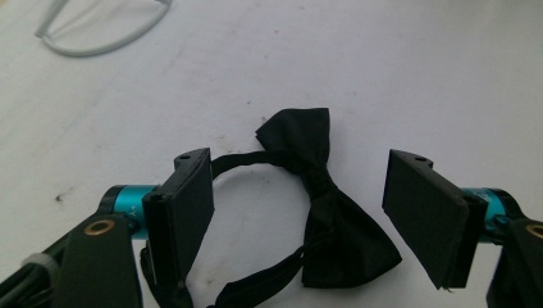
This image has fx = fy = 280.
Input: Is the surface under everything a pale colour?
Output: Yes, the surface is whitish.
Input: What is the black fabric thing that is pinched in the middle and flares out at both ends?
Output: It's a black bow tie.
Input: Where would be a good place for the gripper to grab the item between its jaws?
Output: Around the pinched middle knot, gently.
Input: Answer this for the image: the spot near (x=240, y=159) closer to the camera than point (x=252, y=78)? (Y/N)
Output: Y.
